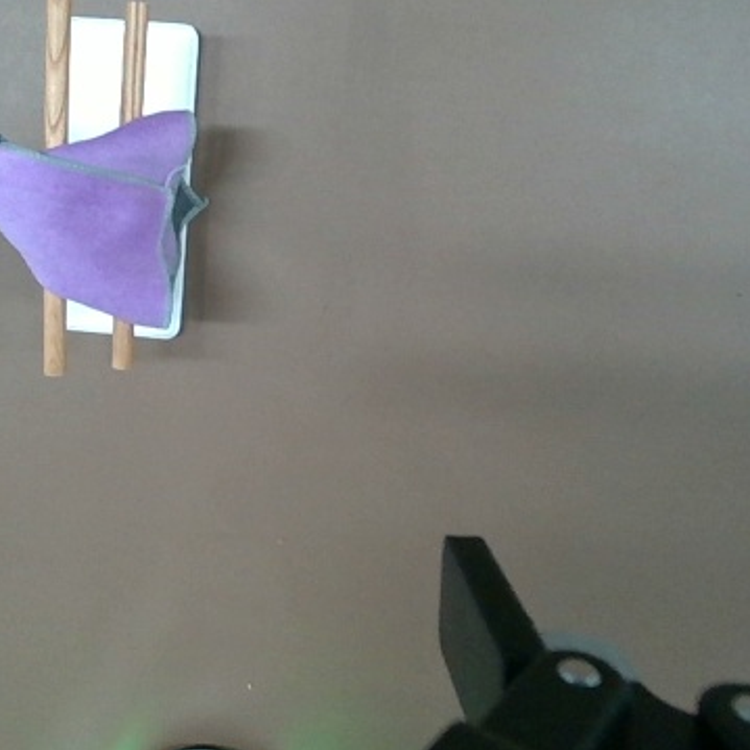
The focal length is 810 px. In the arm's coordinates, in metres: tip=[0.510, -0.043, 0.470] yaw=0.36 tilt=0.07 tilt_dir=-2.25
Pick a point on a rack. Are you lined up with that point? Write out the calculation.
Rack: pixel (134, 67)
Spot straight below the gripper: (283, 277)
Gap right in the image ≈ -0.089 m
Gap up in the image ≈ 0.149 m
Image right, in the arm's axes = (cos(yaw), sin(yaw)) = (cos(0.36), sin(0.36)) = (0.936, 0.352)
Image up, in the arm's axes = (-sin(yaw), cos(yaw)) = (-0.352, 0.936)
Move = gap right × image right + gap up × image up = -0.089 × (0.936, 0.352) + 0.149 × (-0.352, 0.936) = (-0.136, 0.108) m
Target = tip + move = (0.510, -0.043) + (-0.136, 0.108) = (0.374, 0.065) m
Length of the move = √((-0.136)² + 0.108²) = 0.174 m
Lined up (within 0.02 m)? 0.174 ≥ 0.02, so no
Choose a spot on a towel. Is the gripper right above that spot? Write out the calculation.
Towel: pixel (84, 214)
Spot straight below the gripper: (283, 277)
Gap right in the image ≈ -0.117 m
Gap up in the image ≈ 0.058 m
Image right, in the arm's axes = (cos(yaw), sin(yaw)) = (cos(0.36), sin(0.36)) = (0.936, 0.352)
Image up, in the arm's axes = (-sin(yaw), cos(yaw)) = (-0.352, 0.936)
Move = gap right × image right + gap up × image up = -0.117 × (0.936, 0.352) + 0.058 × (-0.352, 0.936) = (-0.130, 0.013) m
Target = tip + move = (0.510, -0.043) + (-0.130, 0.013) = (0.380, -0.030) m
Length of the move = √((-0.130)² + 0.013²) = 0.131 m
Lined up (within 0.02 m)? 0.131 ≥ 0.02, so no
